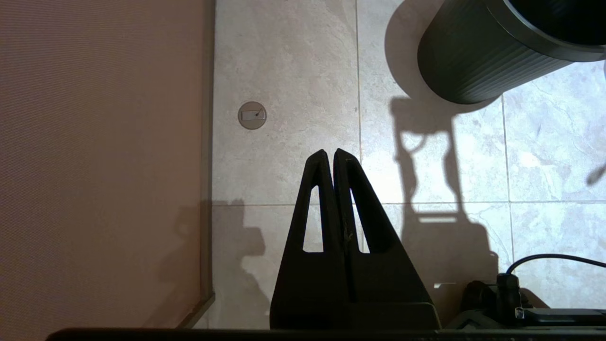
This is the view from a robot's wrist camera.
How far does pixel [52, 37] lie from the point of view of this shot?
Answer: 0.247 m.
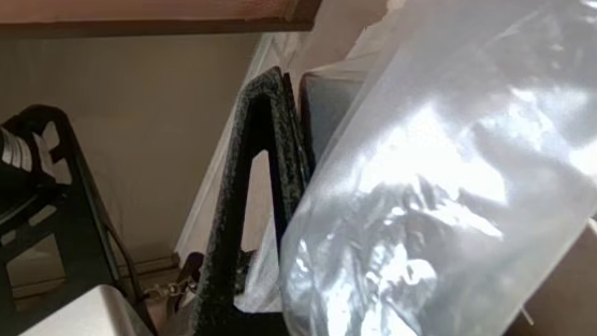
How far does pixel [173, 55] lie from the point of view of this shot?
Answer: 0.981 m.
